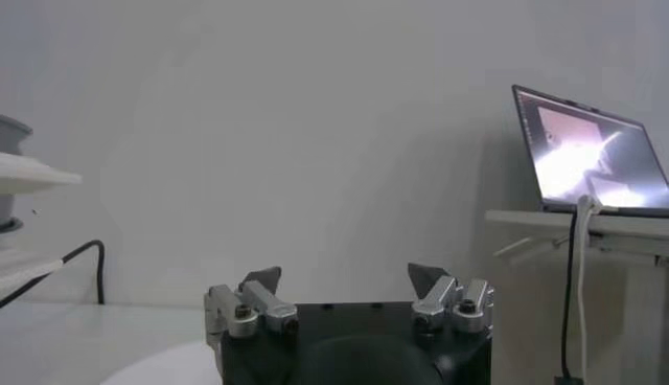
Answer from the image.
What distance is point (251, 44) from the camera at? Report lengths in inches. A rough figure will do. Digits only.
22

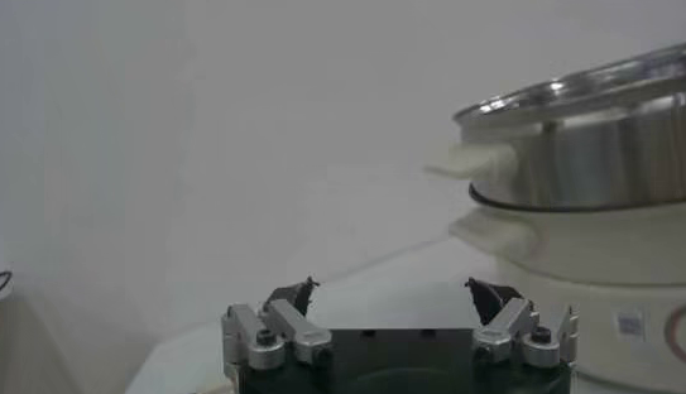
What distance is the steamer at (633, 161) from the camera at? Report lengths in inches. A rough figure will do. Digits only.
8

